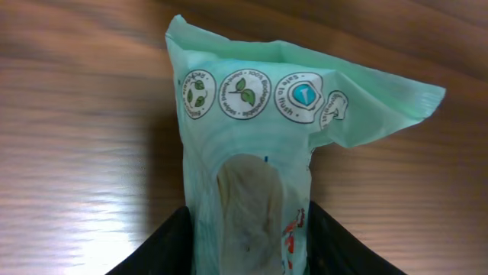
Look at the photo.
1. my fingertips and the mint-green packet, less than 2.3 cm apart? (Y/N)
N
